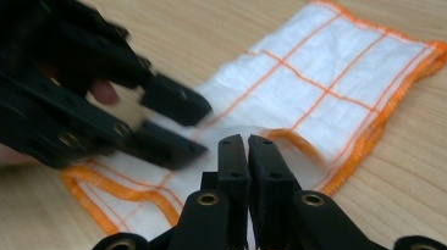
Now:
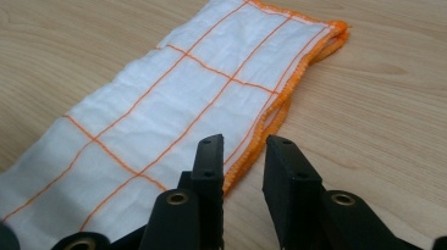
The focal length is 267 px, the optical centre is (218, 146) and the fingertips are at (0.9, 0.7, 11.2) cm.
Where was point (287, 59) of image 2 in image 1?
[387, 77]
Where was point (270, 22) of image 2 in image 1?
[365, 37]
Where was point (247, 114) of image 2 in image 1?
[345, 128]
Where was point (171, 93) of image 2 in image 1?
[268, 98]
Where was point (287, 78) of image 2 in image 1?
[388, 97]
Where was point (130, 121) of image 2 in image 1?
[228, 120]
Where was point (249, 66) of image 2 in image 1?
[346, 80]
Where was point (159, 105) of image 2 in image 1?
[257, 109]
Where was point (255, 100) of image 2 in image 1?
[354, 115]
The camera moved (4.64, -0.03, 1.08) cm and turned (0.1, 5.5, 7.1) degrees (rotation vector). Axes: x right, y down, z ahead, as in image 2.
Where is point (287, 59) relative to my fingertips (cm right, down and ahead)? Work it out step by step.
In image 1: (387, 77)
Lens distortion: small
With the camera's turn undone = (387, 77) rotated by (-0.1, -5.5, -7.1) degrees = (344, 63)
Shift in x = 344 - 287 = 57 px
Pixels from centre = 344 - 218 = 126 px
Depth = (focal length * move right - pixels from centre * move ahead) / shift = (267 * 4.64 - 126 * 1.08) / 57 = (1238.88 - 136.08) / 57 = 1102.8 / 57 = 19.3 cm
Right of the camera = (x - centre x) * depth / focal length = (287 - 218) * 19.3 / 267 = 5.0 cm
Down from the camera = (y - centre y) * depth / focal length = (59 - 146) * 19.3 / 267 = -6.3 cm
From the fingertips = (right, down, depth) - fingertips = (5.0, -6.3, 19.3) - (0.9, 0.7, 11.2) = (4.1, -7.0, 8.1) cm
Would the fingertips close on that exact spot? no
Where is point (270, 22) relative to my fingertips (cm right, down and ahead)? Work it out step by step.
In image 1: (365, 37)
Lens distortion: small
With the camera's turn undone = (365, 37) rotated by (-0.1, -5.5, -7.1) degrees = (320, 27)
Shift in x = 320 - 270 = 50 px
Pixels from centre = 320 - 218 = 102 px
Depth = (focal length * move right - pixels from centre * move ahead) / shift = (267 * 4.64 - 102 * 1.08) / 50 = (1238.88 - 110.16) / 50 = 1128.72 / 50 = 22.6 cm
Right of the camera = (x - centre x) * depth / focal length = (270 - 218) * 22.6 / 267 = 4.4 cm
Down from the camera = (y - centre y) * depth / focal length = (22 - 146) * 22.6 / 267 = -10.5 cm
From the fingertips = (right, down, depth) - fingertips = (4.4, -10.5, 22.6) - (0.9, 0.7, 11.2) = (3.5, -11.2, 11.4) cm
Would the fingertips close on that exact spot? no
